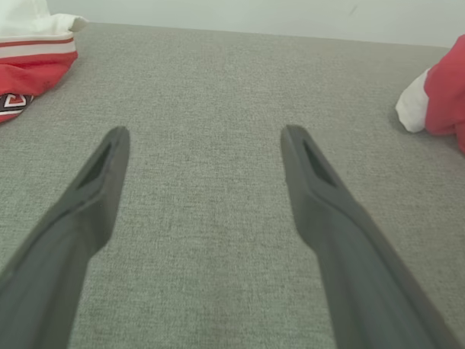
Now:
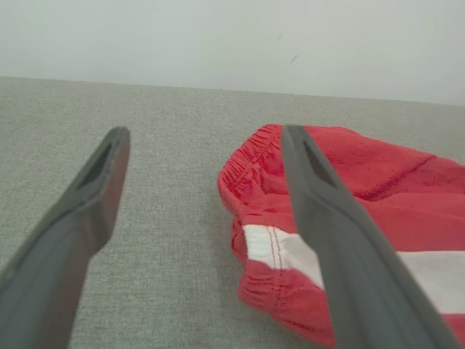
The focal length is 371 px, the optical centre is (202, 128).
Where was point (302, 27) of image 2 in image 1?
out of view
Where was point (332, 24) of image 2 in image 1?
out of view
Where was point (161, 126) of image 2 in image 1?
[239, 59]
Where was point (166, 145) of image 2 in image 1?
[246, 73]
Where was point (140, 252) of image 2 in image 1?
[238, 150]
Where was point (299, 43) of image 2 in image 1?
out of view
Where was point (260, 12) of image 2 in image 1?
out of view
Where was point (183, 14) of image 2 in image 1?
out of view
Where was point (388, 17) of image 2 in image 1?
out of view
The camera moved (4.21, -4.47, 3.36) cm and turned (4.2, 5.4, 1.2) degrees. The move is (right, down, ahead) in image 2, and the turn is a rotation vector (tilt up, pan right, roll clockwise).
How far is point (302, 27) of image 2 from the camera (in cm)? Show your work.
In image 1: out of view, so can't triangulate
Depth ≈ 63.9 cm
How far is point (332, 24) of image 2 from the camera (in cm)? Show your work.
In image 1: out of view, so can't triangulate
Depth ≈ 64.0 cm
